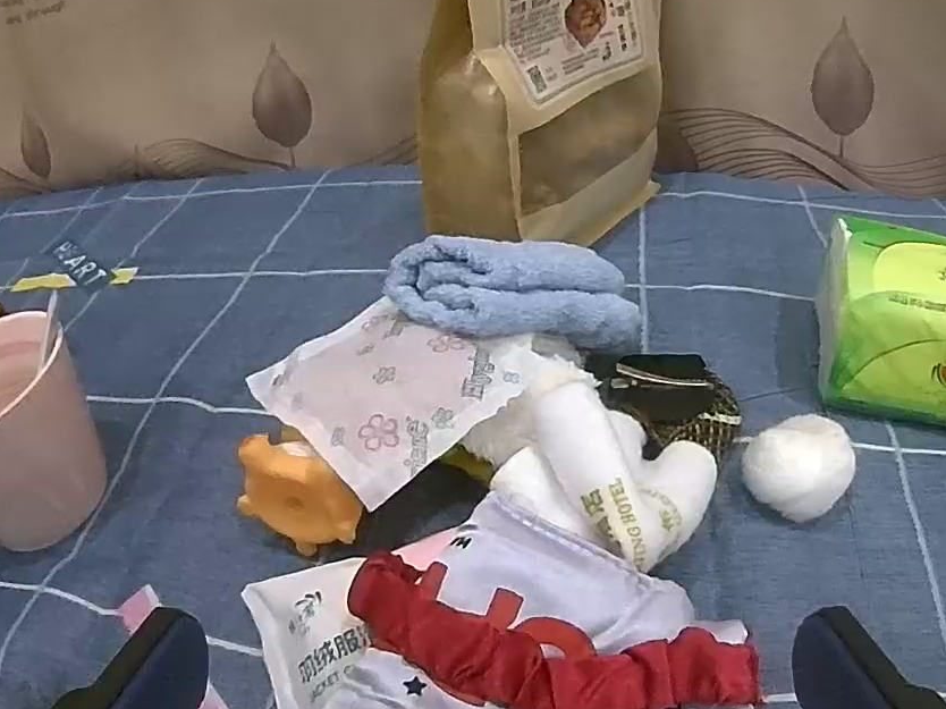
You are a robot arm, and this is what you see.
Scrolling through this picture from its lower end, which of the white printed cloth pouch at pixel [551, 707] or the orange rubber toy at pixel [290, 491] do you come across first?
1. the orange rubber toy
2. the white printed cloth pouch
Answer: 2.
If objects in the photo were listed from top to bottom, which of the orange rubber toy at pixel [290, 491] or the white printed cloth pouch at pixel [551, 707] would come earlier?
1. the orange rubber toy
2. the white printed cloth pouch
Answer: 1.
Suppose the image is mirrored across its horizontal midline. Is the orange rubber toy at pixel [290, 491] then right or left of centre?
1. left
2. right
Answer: 1.
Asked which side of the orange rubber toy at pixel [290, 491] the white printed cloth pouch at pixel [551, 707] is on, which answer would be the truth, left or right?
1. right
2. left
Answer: 1.
